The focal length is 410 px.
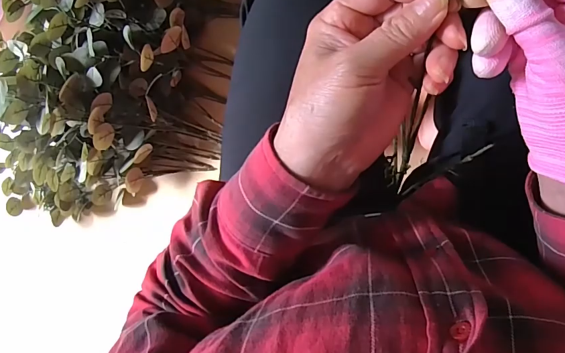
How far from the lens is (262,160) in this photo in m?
0.238

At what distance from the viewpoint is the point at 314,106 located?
8.08 inches

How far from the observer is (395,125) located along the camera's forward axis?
228 millimetres

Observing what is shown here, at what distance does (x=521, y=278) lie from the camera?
8.43 inches

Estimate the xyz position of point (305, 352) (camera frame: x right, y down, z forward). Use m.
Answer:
(0.008, 0.079, 0.174)

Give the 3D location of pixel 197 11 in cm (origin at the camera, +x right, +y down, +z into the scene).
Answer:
(-18.8, -33.7, 78.7)

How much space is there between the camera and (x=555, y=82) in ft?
0.498

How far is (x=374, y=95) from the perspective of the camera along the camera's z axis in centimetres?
20.2

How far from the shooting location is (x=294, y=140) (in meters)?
0.218

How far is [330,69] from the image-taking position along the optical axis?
0.200m

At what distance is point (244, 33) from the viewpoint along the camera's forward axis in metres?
0.384
